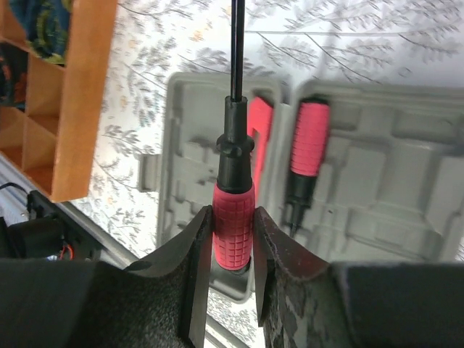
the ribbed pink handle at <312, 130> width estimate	23 millimetres
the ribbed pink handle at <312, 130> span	52 millimetres
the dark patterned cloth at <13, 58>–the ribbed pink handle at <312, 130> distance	381 millimetres
